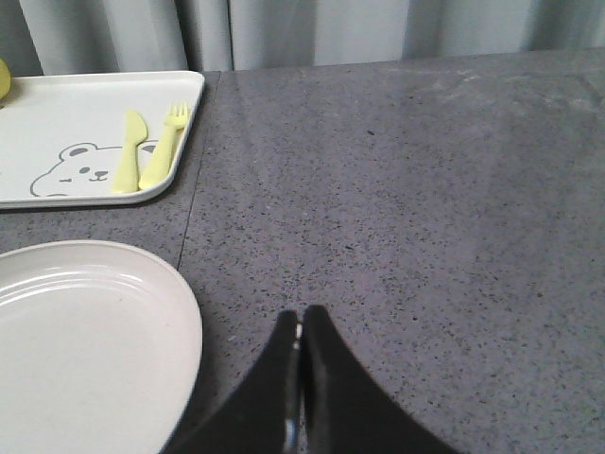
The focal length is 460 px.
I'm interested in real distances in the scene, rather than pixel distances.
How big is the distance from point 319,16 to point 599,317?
48.0 cm

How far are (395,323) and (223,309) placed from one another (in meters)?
0.110

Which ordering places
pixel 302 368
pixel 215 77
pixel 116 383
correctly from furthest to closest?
pixel 215 77, pixel 116 383, pixel 302 368

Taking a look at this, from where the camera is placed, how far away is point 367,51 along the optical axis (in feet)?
2.081

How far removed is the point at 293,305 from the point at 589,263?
0.677 ft

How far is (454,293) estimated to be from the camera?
306mm

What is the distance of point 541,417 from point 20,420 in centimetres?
27.2

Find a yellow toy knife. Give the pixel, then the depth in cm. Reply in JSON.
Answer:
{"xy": [128, 152], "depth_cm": 45.2}

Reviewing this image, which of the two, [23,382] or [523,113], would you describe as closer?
[23,382]

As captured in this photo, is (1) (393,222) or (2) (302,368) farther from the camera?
(1) (393,222)

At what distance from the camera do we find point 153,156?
437 mm

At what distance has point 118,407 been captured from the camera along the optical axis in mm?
253

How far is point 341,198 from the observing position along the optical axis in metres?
0.394

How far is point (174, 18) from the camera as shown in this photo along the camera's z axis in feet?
1.945

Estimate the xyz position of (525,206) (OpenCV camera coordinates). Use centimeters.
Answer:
(18.1, -0.7, 37.6)

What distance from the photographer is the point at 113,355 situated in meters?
0.279

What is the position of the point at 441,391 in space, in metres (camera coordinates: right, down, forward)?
(0.077, 0.094, 0.253)

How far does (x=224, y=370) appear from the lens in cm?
26.9
